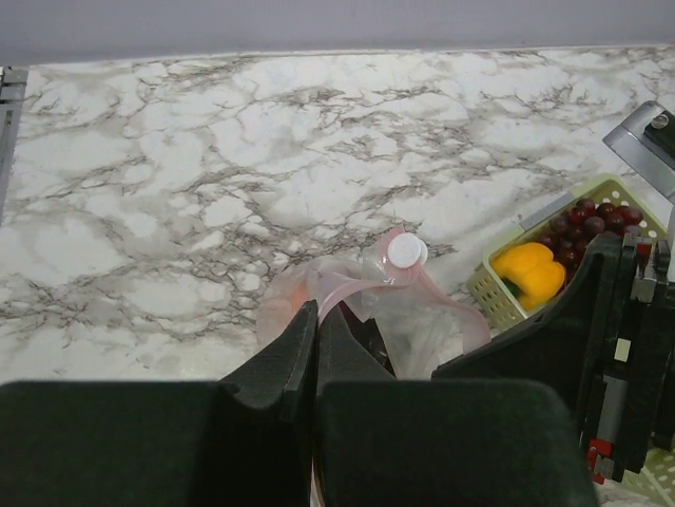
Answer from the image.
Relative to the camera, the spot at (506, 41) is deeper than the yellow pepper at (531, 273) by 20.8 cm.
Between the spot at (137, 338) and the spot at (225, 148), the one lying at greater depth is the spot at (225, 148).
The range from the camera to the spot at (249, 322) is 47.1 cm.
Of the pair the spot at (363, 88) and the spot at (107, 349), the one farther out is the spot at (363, 88).
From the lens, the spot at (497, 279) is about 42.5 cm away.
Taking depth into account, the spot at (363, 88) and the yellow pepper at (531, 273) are 35.2 cm apart.
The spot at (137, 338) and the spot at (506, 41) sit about 67.8 cm from each other.
